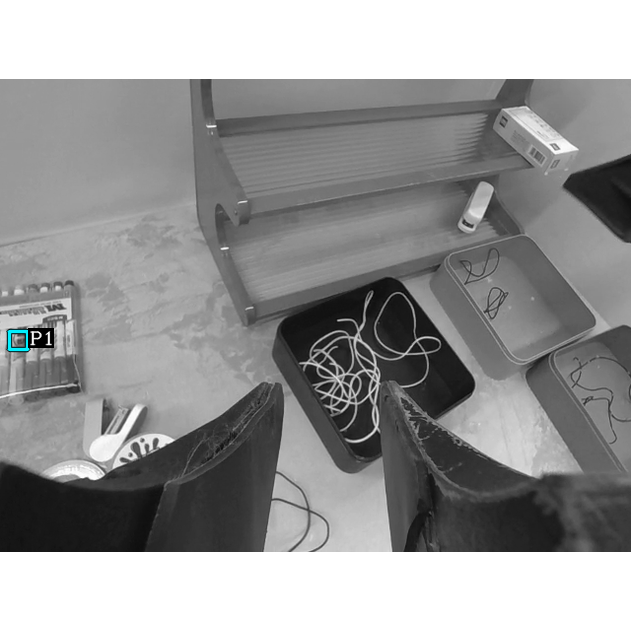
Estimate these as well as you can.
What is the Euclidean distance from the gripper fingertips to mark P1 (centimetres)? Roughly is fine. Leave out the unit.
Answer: 45
